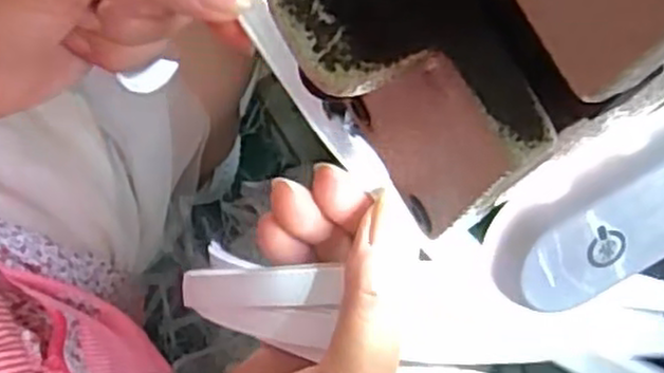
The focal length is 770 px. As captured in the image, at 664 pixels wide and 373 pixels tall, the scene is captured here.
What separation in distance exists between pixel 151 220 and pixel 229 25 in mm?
350

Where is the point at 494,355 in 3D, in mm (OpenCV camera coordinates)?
(52, 55, 247)

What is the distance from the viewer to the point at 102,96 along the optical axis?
0.544 metres

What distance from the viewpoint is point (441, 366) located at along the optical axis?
9.64 inches

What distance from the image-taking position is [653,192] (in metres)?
0.173

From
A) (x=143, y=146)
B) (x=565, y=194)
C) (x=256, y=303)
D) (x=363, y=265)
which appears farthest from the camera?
(x=143, y=146)

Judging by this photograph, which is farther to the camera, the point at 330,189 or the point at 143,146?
the point at 143,146

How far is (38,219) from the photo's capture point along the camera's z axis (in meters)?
0.508

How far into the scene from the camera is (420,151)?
0.502ft

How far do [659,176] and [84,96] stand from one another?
17.54 inches

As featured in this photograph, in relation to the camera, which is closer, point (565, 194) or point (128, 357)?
point (565, 194)

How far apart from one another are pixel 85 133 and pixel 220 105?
0.381 ft

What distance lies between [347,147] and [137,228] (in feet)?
1.154

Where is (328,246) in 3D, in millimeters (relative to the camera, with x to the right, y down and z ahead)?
(-1, 20, 256)

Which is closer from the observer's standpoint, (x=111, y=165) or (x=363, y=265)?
(x=363, y=265)

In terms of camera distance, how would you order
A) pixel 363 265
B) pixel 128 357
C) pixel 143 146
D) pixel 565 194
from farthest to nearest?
pixel 143 146 > pixel 128 357 > pixel 363 265 > pixel 565 194

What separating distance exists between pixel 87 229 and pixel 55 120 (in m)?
0.077

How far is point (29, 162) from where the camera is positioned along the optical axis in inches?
20.17

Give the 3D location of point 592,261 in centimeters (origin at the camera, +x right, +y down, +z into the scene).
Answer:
(5.9, 1.7, 17.7)

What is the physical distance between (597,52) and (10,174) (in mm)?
492

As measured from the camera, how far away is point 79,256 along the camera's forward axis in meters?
0.522

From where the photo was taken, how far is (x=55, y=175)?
515mm

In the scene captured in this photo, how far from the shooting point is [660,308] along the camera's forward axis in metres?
0.296
